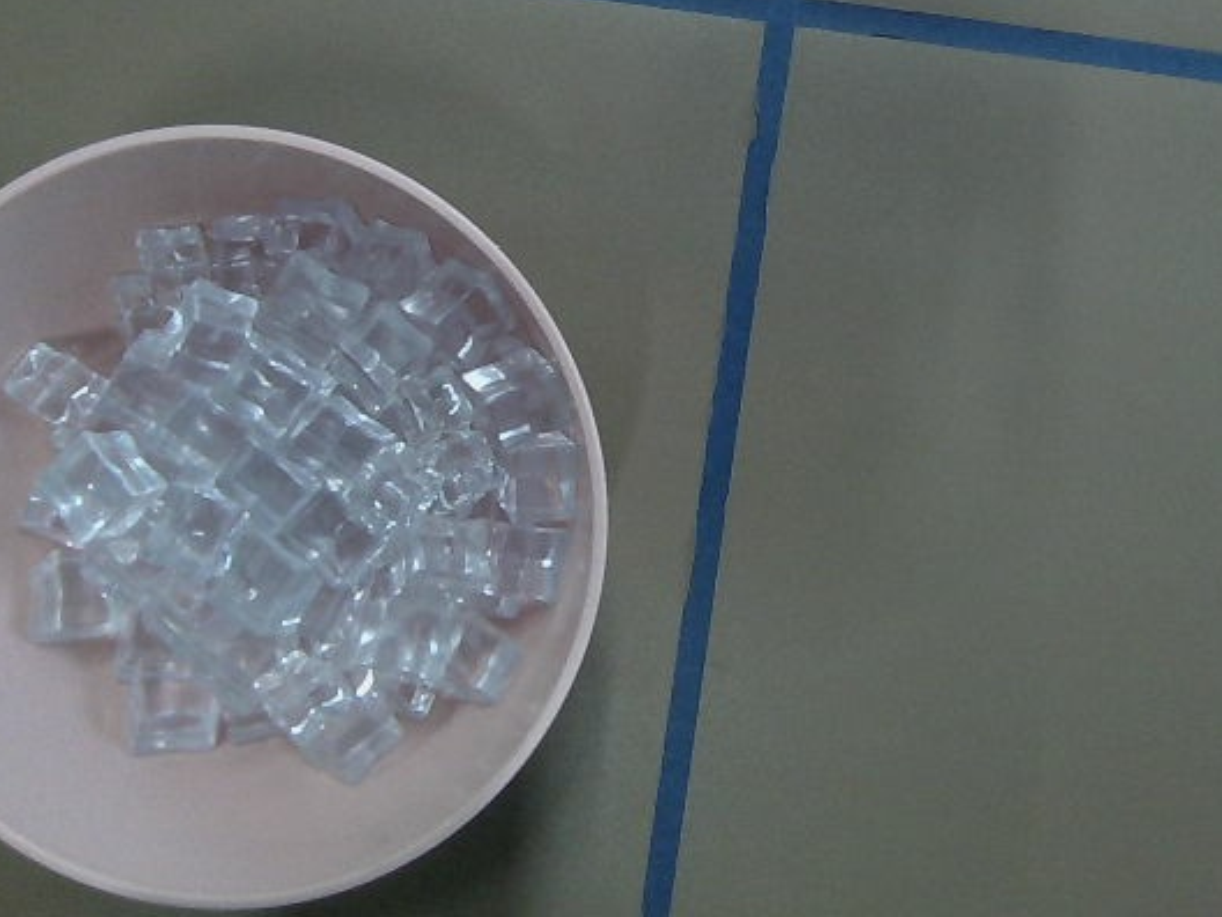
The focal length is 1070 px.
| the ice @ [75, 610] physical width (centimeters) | 2.2 |
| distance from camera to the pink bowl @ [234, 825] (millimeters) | 308 |
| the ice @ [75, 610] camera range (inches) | 12.8 |
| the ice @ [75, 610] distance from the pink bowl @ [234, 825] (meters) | 0.082 |
